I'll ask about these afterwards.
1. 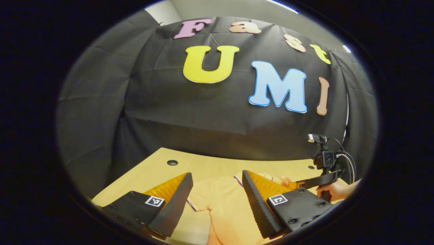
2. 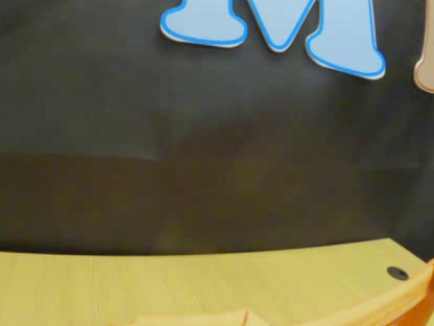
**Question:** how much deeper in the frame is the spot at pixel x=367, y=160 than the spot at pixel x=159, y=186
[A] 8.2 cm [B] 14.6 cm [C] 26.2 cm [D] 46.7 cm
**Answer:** B

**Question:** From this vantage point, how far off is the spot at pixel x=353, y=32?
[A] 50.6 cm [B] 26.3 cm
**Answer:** A

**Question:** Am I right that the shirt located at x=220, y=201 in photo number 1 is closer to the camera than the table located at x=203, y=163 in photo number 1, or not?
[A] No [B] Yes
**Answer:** B

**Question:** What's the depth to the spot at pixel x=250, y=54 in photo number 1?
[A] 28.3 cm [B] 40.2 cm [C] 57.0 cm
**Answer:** C

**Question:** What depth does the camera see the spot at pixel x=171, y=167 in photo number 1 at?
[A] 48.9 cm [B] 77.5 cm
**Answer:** A

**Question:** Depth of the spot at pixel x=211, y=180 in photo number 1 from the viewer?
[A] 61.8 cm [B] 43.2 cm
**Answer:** B

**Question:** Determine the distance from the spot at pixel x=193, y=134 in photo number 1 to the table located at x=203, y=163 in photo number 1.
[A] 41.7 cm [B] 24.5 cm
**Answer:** B

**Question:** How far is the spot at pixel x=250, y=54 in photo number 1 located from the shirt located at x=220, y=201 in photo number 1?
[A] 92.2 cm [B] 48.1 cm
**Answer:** A

